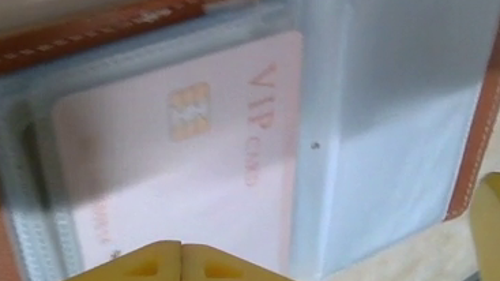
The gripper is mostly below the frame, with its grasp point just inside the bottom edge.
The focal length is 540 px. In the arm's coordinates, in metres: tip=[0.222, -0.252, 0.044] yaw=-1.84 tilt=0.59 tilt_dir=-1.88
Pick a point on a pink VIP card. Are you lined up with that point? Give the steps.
Pink VIP card: at (187, 152)
Where the gripper would land: (127, 205)
Offset right in the picture ≈ 0.013 m
Offset up in the picture ≈ 0.009 m
Picture right, in the arm's axes = (cos(yaw), sin(yaw)) = (cos(-1.84), sin(-1.84)) = (-0.266, -0.964)
Picture up, in the arm's axes = (-sin(yaw), cos(yaw)) = (0.964, -0.266)
Move = offset right × picture right + offset up × picture up = 0.013 × (-0.266, -0.964) + 0.009 × (0.964, -0.266) = (0.005, -0.015) m
Goal = tip + move = (0.222, -0.252) + (0.005, -0.015) = (0.227, -0.267) m
Distance to move = √(0.005² + (-0.015)²) = 0.016 m
Lined up (within 0.02 m)? 0.016 < 0.02, so yes
